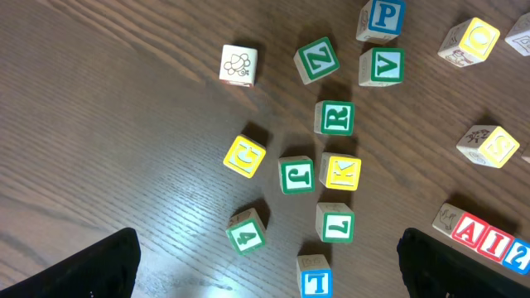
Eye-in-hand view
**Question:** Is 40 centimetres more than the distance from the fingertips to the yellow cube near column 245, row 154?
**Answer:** yes

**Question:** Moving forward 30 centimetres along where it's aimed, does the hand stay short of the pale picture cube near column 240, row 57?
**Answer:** no

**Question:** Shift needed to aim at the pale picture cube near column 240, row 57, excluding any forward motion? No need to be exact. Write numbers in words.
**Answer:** left by two centimetres / up by four centimetres

